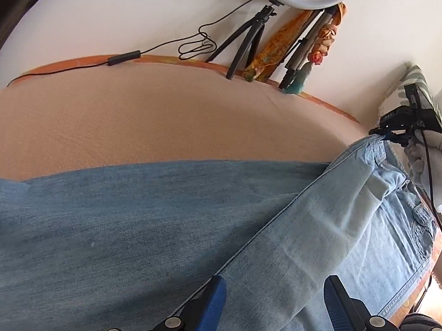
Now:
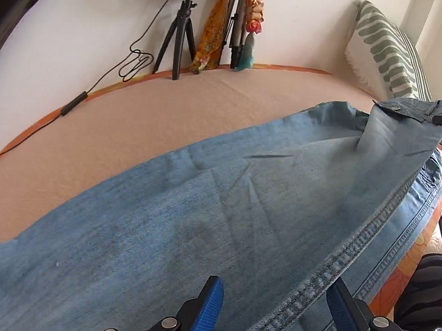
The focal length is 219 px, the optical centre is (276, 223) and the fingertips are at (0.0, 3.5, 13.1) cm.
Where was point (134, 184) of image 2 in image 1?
[189, 182]
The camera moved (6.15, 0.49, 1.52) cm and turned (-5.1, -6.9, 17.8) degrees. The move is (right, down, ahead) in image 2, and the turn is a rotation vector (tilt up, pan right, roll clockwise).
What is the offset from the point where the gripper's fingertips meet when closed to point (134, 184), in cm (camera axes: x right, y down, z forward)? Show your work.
Match in image 1: (189, 182)
Lens distortion: too large to triangulate
Depth by eye ≈ 16.2 cm
Right of the camera ≈ -12.5 cm
Down from the camera ≈ -3.4 cm
Offset = (right, down, depth) - fingertips = (-12.5, -3.4, 16.2) - (0.0, 3.5, 13.1) = (-12.5, -6.9, 3.1) cm
Between the fingers? no
